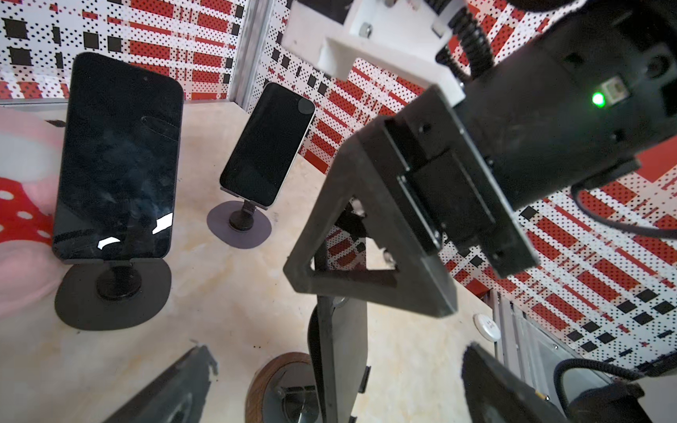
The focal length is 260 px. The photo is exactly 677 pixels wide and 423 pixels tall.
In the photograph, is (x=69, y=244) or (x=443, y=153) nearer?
(x=443, y=153)

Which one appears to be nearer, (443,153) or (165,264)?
(443,153)

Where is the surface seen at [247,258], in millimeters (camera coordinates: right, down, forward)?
(-116, 56, 339)

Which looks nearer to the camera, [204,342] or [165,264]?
[204,342]

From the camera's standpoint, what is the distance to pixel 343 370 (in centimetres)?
16.7

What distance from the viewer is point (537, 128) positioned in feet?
0.300

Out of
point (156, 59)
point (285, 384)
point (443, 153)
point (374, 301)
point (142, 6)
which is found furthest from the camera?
point (156, 59)

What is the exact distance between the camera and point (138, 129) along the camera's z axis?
0.212 metres

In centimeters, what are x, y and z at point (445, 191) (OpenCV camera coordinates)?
(3.5, -0.6, 8.8)

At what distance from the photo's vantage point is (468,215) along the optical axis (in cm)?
8.7

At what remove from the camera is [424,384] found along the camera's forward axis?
0.328 m

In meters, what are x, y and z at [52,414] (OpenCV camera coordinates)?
(-0.194, 0.128, 0.179)

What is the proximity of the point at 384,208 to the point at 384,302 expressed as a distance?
0.039m

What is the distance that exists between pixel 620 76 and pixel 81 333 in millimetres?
348

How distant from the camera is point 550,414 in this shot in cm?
6.4

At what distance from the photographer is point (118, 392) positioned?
20.1cm

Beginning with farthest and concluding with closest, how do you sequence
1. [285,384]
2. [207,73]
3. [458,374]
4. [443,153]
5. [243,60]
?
1. [243,60]
2. [207,73]
3. [458,374]
4. [285,384]
5. [443,153]

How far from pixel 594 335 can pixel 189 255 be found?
729 mm

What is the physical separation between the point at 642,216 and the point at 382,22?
22.47 inches

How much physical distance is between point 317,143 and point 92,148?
0.480 meters

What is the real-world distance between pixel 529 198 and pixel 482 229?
1.32 inches

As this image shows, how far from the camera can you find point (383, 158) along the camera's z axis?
86 mm

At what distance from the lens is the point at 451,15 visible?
0.113 m
